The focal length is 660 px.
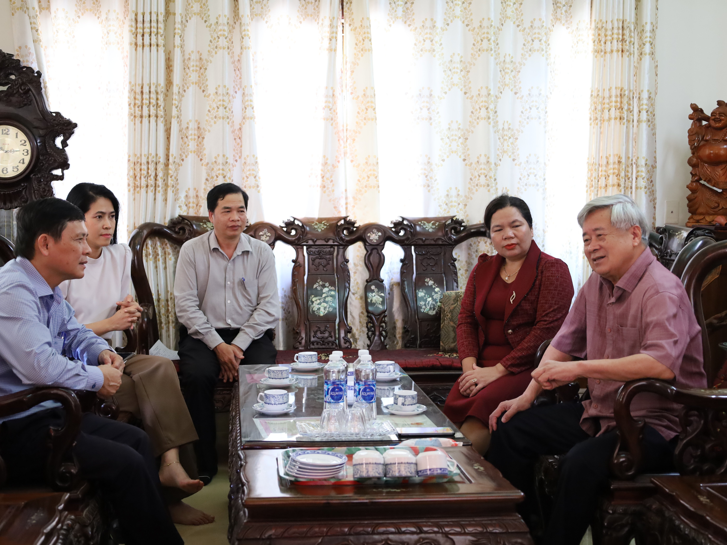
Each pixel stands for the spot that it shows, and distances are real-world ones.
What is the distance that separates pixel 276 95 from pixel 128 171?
104 cm

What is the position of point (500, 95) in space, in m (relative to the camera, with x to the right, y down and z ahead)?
(0.88, -1.14, 4.26)

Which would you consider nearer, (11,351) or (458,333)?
(11,351)

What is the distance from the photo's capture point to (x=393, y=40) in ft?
13.9

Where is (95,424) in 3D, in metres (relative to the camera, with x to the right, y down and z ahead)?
(-0.87, 0.49, 2.12)

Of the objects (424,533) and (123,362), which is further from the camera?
(123,362)

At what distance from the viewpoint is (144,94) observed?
3.91 meters

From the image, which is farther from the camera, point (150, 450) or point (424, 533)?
point (150, 450)

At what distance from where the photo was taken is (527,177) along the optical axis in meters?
4.31

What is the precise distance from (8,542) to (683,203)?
4.35 m

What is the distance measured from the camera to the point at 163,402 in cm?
267

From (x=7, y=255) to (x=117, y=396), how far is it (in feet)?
2.34

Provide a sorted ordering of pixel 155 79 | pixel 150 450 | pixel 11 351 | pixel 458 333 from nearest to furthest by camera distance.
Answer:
pixel 11 351
pixel 150 450
pixel 458 333
pixel 155 79

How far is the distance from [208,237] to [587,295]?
207 cm

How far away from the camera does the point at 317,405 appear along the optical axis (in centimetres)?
225

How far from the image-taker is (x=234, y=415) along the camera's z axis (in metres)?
2.38

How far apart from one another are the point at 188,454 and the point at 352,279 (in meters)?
1.78

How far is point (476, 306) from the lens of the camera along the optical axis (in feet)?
9.58

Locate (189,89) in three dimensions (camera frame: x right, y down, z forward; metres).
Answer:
(-1.05, -1.10, 3.95)

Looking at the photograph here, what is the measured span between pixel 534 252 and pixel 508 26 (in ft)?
6.67

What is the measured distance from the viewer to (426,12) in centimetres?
422

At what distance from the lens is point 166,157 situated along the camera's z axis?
4.02 m

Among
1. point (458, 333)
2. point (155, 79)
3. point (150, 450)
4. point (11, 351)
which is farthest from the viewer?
point (155, 79)
